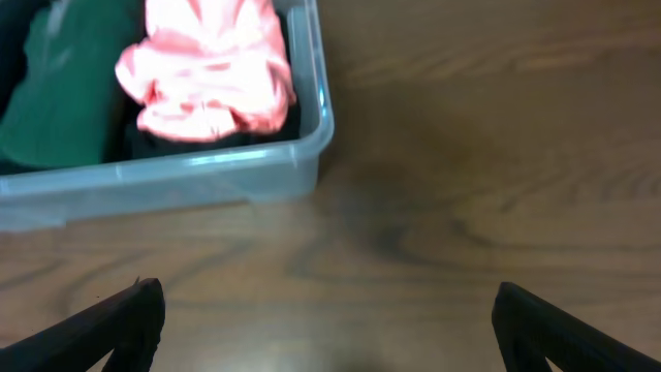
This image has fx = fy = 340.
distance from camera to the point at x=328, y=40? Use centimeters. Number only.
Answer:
44.3
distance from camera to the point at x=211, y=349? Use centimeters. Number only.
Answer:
30.9
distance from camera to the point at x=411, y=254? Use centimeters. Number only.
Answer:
33.5
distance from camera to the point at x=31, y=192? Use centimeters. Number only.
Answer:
24.0
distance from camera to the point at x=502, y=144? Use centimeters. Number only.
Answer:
37.6
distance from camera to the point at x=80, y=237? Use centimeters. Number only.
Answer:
35.5
